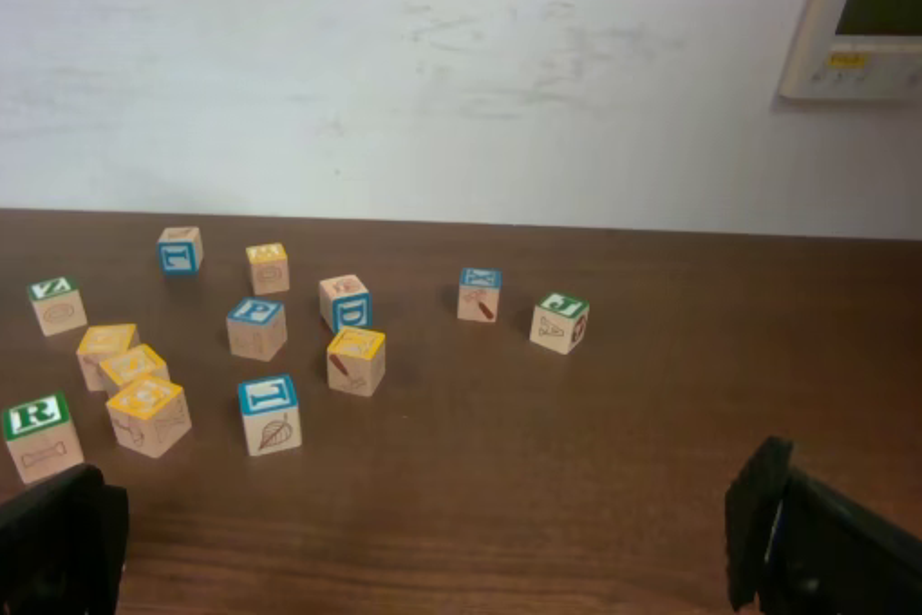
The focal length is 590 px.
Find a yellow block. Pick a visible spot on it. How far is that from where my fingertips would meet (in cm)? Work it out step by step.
Where the fingertips would meet: at (394, 503), depth ≈ 9.5 cm
Yellow block: at (358, 342), depth ≈ 37.5 cm
Ahead = object depth − fingertip depth = 37.5 − 9.5 = 28.0 cm
Right of the fingertips ≈ -2.4 cm
Down from the fingertips ≈ 0.0 cm
Straight-line distance = √(ahead² + right² + down²) = √(28.0² + (-2.4)² + 0.0²) = 28.1 cm
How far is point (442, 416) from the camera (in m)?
0.36
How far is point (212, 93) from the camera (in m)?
0.57
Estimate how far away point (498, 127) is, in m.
0.58
